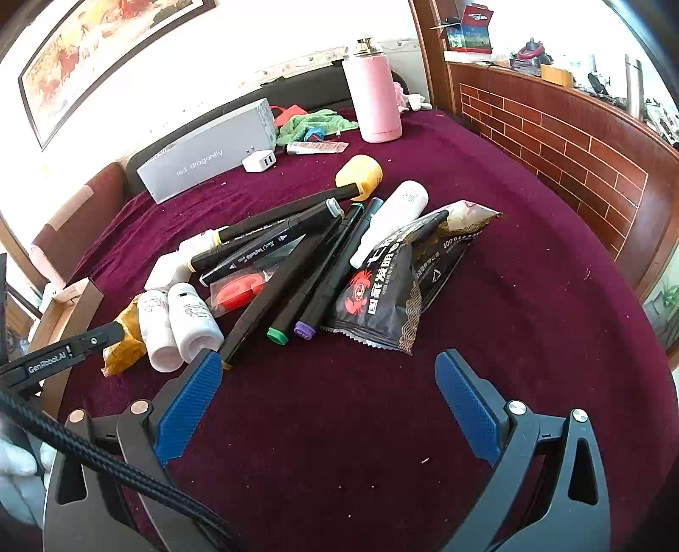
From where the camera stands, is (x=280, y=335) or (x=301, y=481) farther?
(x=280, y=335)

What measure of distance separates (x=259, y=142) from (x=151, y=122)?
5.099 feet

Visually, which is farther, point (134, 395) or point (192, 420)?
point (134, 395)

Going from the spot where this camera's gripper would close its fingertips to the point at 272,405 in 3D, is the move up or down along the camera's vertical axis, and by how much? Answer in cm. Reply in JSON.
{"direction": "down", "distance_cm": 3.8}

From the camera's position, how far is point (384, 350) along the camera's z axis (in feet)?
0.476

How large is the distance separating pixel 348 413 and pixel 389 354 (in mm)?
41

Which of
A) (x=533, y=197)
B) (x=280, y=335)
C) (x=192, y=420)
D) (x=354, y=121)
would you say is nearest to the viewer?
(x=192, y=420)

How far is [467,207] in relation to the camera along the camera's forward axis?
142 mm

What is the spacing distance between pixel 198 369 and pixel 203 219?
0.975 ft

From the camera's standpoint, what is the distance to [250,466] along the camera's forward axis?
0.114 metres

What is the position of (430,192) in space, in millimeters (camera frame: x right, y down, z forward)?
(104, -85, 236)

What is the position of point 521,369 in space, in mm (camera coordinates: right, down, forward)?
(109, 50, 109)

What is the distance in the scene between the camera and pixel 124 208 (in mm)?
588

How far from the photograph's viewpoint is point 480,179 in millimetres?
231

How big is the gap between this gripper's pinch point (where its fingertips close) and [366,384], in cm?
3.0

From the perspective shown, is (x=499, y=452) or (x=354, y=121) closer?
(x=499, y=452)

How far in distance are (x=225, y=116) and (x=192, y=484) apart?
661mm

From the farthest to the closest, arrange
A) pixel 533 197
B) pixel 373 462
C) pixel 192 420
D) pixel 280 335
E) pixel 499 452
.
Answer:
pixel 533 197, pixel 280 335, pixel 373 462, pixel 192 420, pixel 499 452

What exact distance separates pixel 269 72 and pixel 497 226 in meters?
1.627

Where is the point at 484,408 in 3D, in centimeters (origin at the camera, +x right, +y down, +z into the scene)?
(5.0, 4.1, 6.5)

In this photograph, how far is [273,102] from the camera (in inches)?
46.43

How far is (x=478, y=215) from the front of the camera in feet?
0.465

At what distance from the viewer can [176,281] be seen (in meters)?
0.226

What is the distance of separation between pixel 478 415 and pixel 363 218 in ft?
0.569

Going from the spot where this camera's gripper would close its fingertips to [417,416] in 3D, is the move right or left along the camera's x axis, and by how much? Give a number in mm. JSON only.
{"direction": "right", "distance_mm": 45}

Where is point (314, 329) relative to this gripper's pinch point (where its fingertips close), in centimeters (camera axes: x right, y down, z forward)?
(-0.8, -0.6, 2.6)

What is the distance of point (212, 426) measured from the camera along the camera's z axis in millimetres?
135
